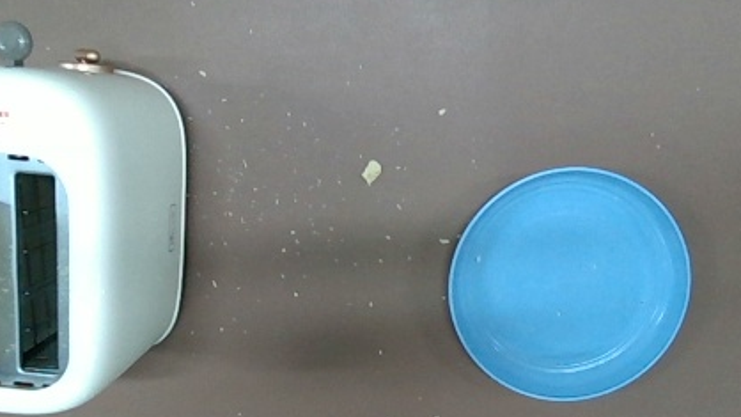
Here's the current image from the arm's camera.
**Would it be wrong to say the white toaster is in the left half of the picture?**
No

**Does the empty blue plate at (571, 281) appear somewhere other than right of the photo's centre?**
No

